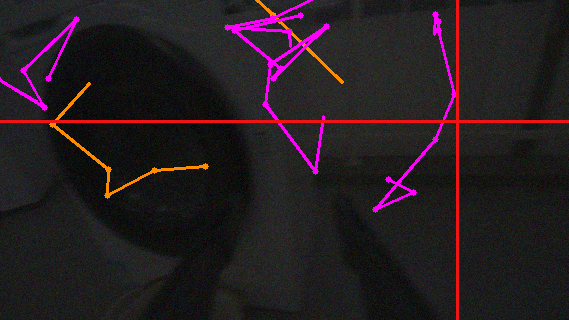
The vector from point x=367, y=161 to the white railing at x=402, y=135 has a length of 23.4 cm.
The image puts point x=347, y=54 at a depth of 123.6 cm.
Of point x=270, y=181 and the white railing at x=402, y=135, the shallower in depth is point x=270, y=181.
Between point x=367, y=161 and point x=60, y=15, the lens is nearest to point x=60, y=15.
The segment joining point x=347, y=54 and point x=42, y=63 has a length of 118.1 cm.
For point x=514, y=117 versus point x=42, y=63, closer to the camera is point x=42, y=63.
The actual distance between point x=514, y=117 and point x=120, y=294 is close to 186.2 cm.
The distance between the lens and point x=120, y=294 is 69.3 cm.
